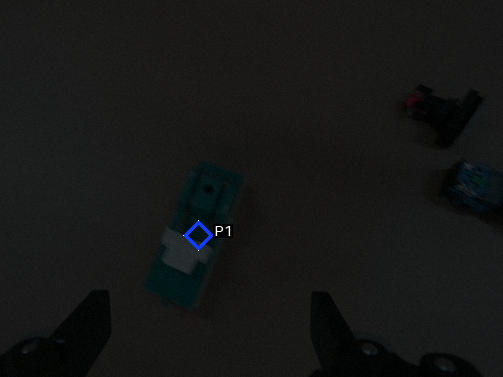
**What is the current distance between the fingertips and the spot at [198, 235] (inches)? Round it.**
5 inches

